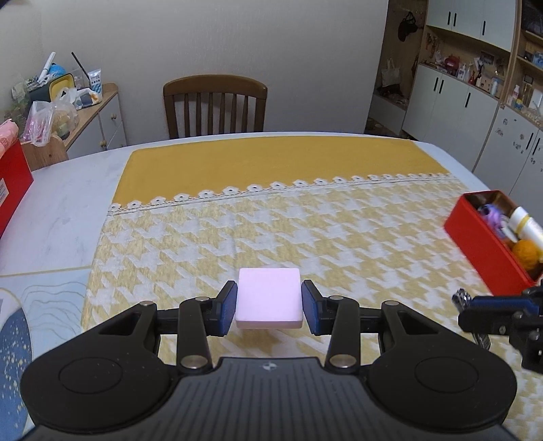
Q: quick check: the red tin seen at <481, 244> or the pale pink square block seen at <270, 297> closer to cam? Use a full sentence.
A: Between the red tin seen at <481, 244> and the pale pink square block seen at <270, 297>, the one closer to the camera is the pale pink square block.
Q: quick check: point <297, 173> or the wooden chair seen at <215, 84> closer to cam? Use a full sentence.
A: Between point <297, 173> and the wooden chair seen at <215, 84>, the one closer to the camera is point <297, 173>.
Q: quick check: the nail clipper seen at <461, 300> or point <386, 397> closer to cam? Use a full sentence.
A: Between the nail clipper seen at <461, 300> and point <386, 397>, the one closer to the camera is point <386, 397>.
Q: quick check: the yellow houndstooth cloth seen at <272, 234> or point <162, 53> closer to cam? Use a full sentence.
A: Between the yellow houndstooth cloth seen at <272, 234> and point <162, 53>, the one closer to the camera is the yellow houndstooth cloth seen at <272, 234>.
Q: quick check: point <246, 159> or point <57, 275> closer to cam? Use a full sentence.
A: Between point <246, 159> and point <57, 275>, the one closer to the camera is point <57, 275>.
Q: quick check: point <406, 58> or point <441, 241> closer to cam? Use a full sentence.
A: Between point <406, 58> and point <441, 241>, the one closer to the camera is point <441, 241>.
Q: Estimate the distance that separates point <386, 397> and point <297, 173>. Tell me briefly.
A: Going straight from point <386, 397> to point <297, 173> covers 380 millimetres.
